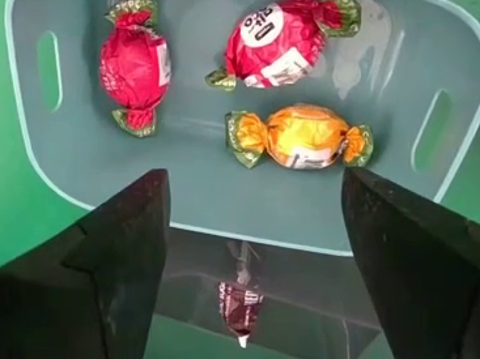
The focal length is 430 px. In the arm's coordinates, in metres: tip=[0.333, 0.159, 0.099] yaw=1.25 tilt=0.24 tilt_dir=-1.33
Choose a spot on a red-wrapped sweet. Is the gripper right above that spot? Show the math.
Red-wrapped sweet: at (134, 67)
Where the gripper would land: (277, 83)
Gap right in the picture ≈ -0.060 m
Gap up in the picture ≈ 0.003 m
Picture right, in the arm's axes = (cos(yaw), sin(yaw)) = (cos(1.25), sin(1.25)) = (0.315, 0.949)
Picture up, in the arm's axes = (-sin(yaw), cos(yaw)) = (-0.949, 0.315)
Move = gap right × picture right + gap up × picture up = -0.060 × (0.315, 0.949) + 0.003 × (-0.949, 0.315) = (-0.022, -0.056) m
Target = tip + move = (0.333, 0.159) + (-0.022, -0.056) = (0.311, 0.103) m
Length of the move = √((-0.022)² + (-0.056)²) = 0.060 m
Lined up (within 0.02 m)? 0.060 ≥ 0.02, so no
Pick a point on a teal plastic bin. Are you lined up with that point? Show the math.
Teal plastic bin: at (404, 77)
Where the gripper would land: (277, 83)
Gap right in the picture ≈ 0.052 m
Gap up in the picture ≈ 0.001 m
Picture right, in the arm's axes = (cos(yaw), sin(yaw)) = (cos(1.25), sin(1.25)) = (0.315, 0.949)
Picture up, in the arm's axes = (-sin(yaw), cos(yaw)) = (-0.949, 0.315)
Move = gap right × picture right + gap up × picture up = 0.052 × (0.315, 0.949) + 0.001 × (-0.949, 0.315) = (0.015, 0.050) m
Target = tip + move = (0.333, 0.159) + (0.015, 0.050) = (0.348, 0.209) m
Length of the move = √(0.015² + 0.050²) = 0.052 m
Lined up (within 0.02 m)? 0.052 ≥ 0.02, so no
